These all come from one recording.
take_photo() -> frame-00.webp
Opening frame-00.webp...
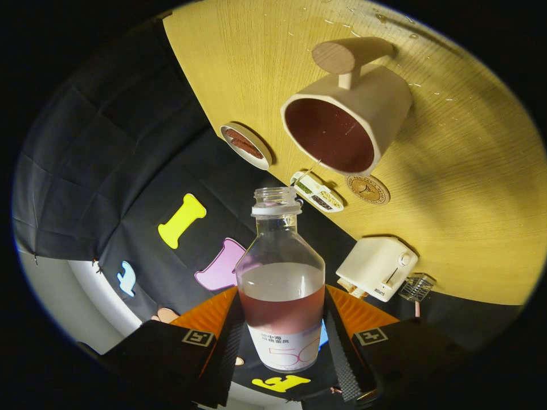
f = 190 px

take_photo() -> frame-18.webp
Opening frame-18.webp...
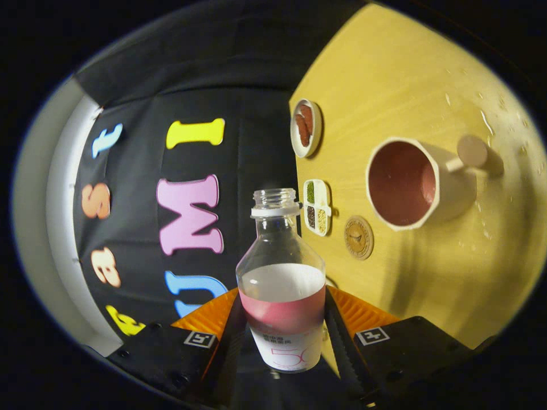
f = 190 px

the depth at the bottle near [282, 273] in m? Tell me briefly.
Around 0.100 metres.
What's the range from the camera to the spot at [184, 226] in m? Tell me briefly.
The spot at [184, 226] sits about 0.693 metres away.
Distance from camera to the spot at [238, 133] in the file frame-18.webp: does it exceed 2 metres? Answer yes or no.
No
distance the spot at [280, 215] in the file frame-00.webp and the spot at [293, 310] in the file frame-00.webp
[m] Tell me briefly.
It's about 0.068 metres.
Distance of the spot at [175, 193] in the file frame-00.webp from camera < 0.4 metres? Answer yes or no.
No
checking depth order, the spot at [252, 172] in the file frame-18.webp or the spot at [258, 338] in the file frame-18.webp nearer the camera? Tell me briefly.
The spot at [258, 338] in the file frame-18.webp.
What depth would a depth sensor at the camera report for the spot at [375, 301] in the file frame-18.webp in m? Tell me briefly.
It's roughly 0.269 metres from the lens.
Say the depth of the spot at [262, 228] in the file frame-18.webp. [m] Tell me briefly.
0.116 metres from the camera.
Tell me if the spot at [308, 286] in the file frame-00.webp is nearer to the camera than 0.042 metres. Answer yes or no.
No
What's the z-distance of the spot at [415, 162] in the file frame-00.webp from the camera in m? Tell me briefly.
Roughly 0.190 metres.
